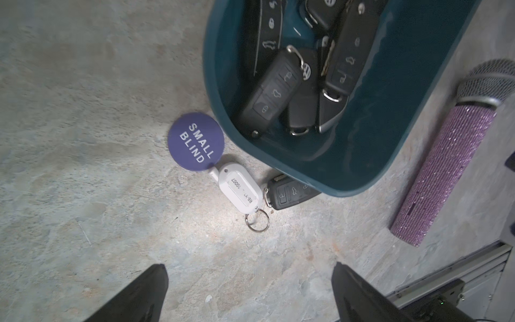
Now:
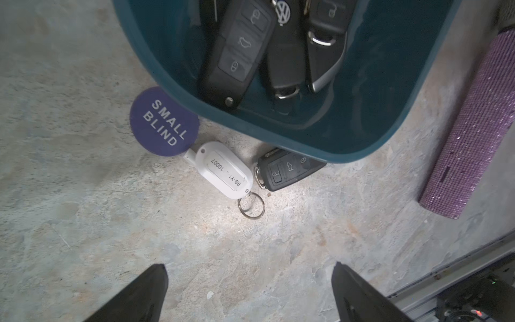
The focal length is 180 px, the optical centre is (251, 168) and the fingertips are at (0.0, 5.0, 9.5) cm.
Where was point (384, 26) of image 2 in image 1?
[377, 94]
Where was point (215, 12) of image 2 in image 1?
[255, 67]
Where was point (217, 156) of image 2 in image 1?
[237, 176]
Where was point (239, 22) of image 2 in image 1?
[276, 79]
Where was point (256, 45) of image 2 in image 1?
[284, 96]
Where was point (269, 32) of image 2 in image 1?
[295, 88]
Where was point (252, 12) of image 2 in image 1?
[286, 73]
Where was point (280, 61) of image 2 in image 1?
[298, 107]
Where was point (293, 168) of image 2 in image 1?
[296, 192]
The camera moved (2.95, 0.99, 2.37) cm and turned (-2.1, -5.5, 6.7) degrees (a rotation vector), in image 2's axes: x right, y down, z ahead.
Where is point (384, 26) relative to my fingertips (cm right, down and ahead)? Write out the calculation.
Match in image 1: (377, 94)
Lens distortion: small, but non-square pixels can throw off triangulation
Depth: about 13.1 cm
Right of the camera: about 9.7 cm
Down from the camera: about -9.7 cm
From the fingertips = (right, down, depth) - fingertips = (9.7, -9.7, 13.1) - (0.0, 5.0, 9.5) = (9.7, -14.7, 3.6) cm
If I closed now, would that point be between the fingertips? no
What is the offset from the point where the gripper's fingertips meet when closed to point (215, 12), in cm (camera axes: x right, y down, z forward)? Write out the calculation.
Match in image 1: (255, 67)
Lens distortion: small
Corrected for the turn = (255, 67) rotated by (2.1, 5.5, -6.7) degrees = (260, 57)
Shift in x = 260 - 215 = 45 px
Pixels from centre = 260 - 251 = 9 px
Depth = (focal length * move right - pixels from centre * move ahead) / shift = (180 * 2.95 - 9 * 2.37) / 45 = (531 - 21.33) / 45 = 509.67 / 45 = 11.3 cm
Right of the camera: about -2.2 cm
Down from the camera: about -9.2 cm
From the fingertips = (right, down, depth) - fingertips = (-2.2, -9.2, 11.3) - (0.0, 5.0, 9.5) = (-2.2, -14.2, 1.8) cm
If I closed now, would that point be between the fingertips? no
